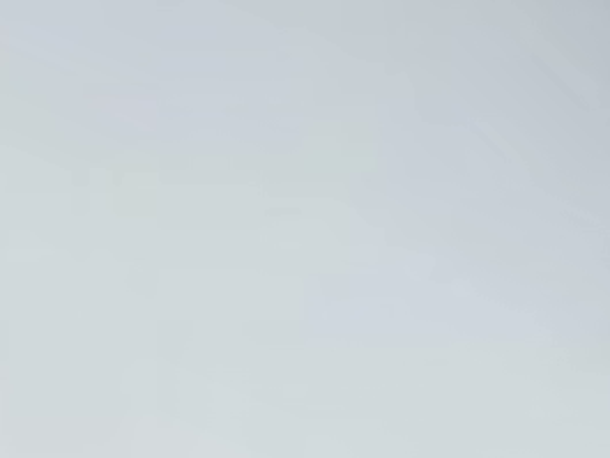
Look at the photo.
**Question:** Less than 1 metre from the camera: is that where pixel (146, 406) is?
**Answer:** yep

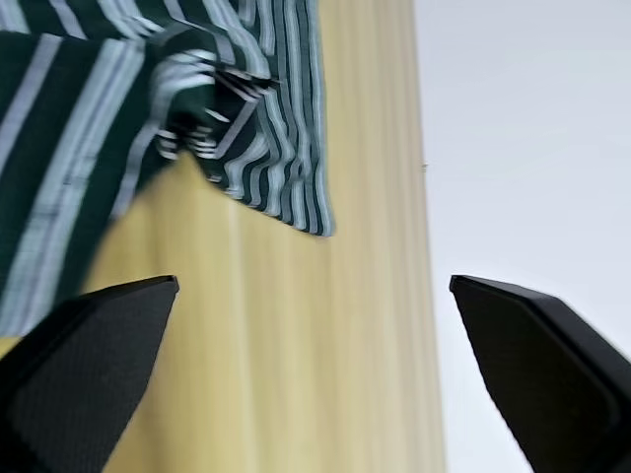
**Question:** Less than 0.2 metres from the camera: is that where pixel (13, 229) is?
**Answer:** yep

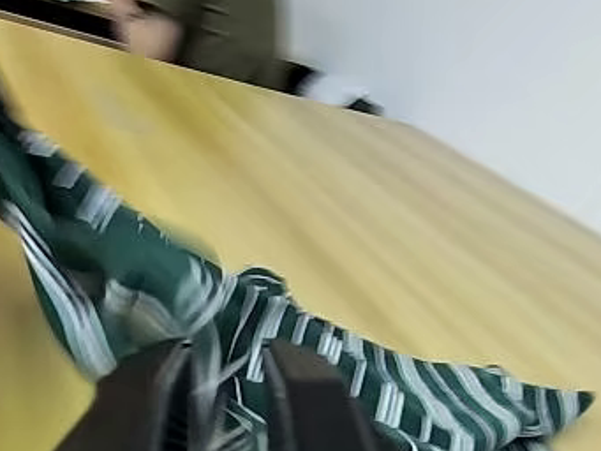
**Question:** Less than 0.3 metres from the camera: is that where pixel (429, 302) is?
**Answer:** nope

